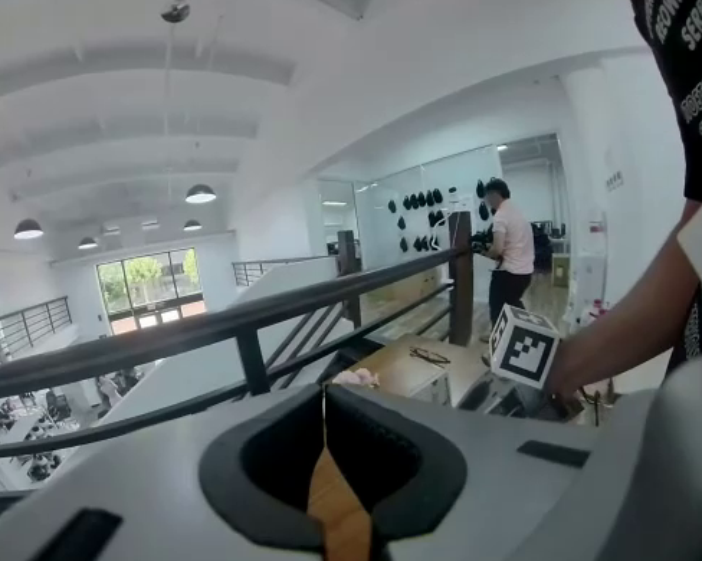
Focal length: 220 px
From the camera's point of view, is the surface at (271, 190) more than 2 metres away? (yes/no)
yes
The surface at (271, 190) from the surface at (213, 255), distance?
around 3.20 metres
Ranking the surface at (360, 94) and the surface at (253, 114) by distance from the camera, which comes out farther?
the surface at (253, 114)
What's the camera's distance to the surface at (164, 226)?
around 4.25 metres
